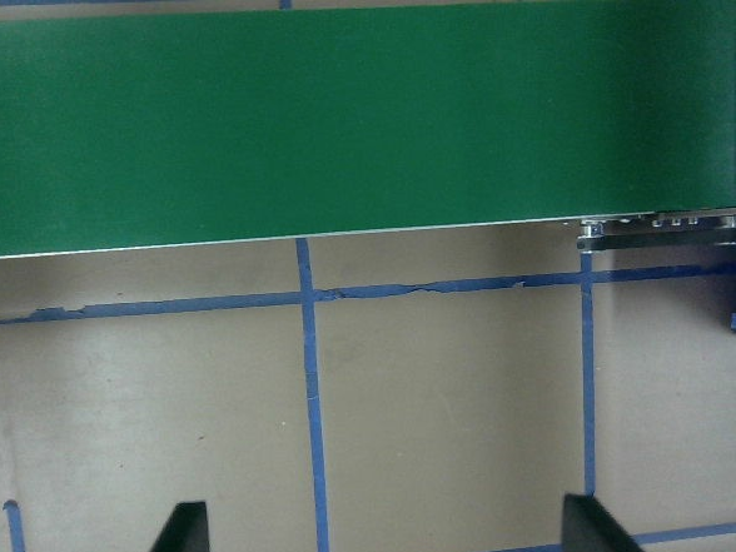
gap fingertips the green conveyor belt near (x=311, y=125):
29.5 centimeters
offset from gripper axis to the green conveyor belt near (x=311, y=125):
left by 3.1 centimeters; up by 14.9 centimeters
